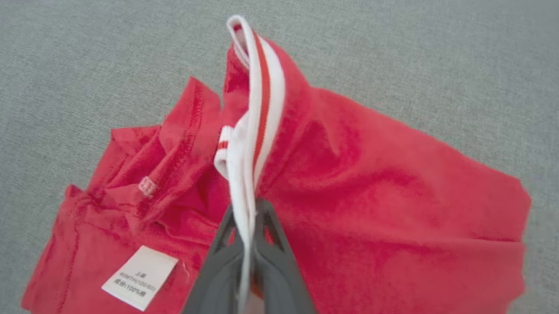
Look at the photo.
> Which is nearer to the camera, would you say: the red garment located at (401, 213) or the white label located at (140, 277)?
white label
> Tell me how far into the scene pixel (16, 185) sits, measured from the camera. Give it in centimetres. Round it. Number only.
19
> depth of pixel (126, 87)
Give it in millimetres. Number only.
220
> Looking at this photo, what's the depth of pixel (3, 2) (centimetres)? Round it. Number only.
26
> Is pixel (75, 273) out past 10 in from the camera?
No
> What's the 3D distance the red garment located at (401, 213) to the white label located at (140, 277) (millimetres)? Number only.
154
